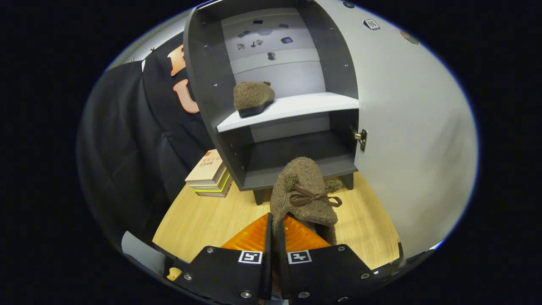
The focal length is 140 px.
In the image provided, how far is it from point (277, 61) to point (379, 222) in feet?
2.24

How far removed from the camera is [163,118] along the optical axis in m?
0.77

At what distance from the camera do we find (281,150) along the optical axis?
1.645 feet

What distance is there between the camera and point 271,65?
1.320ft

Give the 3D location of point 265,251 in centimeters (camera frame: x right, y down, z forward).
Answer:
(-0.6, 7.1, 7.2)

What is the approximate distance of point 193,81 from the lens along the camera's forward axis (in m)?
0.20

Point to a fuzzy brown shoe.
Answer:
(302, 195)

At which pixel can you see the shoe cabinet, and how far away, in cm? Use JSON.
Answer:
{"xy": [203, 97], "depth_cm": 23.0}

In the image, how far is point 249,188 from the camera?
36.2 centimetres

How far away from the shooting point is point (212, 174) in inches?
18.87

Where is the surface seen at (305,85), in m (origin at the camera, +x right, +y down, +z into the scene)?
(0.119, -0.312, 0.448)

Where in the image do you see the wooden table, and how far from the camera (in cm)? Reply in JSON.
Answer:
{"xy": [199, 224], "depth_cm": 39.9}

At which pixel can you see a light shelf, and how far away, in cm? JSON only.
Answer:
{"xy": [296, 108], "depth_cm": 27.5}

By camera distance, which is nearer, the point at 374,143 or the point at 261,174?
the point at 374,143

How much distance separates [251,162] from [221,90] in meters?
0.28

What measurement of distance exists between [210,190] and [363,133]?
1.835 feet

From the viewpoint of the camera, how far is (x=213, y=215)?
43.5 centimetres

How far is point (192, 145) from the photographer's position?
3.044 feet

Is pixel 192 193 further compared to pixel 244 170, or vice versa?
pixel 192 193

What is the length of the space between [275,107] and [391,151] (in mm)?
274

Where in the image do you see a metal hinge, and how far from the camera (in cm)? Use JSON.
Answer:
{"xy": [361, 138], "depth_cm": 27.8}
